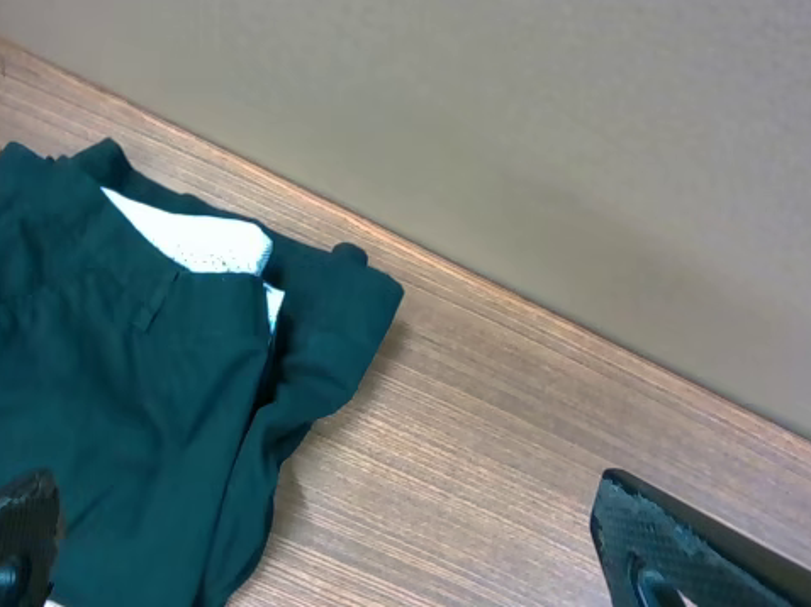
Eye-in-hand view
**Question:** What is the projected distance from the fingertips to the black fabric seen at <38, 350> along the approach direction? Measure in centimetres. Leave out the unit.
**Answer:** 21.1

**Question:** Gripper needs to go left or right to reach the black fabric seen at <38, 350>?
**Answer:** left

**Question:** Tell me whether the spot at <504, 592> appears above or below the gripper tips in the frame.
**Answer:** below

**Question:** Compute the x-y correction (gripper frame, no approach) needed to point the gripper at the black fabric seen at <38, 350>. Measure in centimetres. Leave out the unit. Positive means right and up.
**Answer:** -17.6, -9.7

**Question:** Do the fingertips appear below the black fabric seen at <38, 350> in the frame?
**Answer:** yes

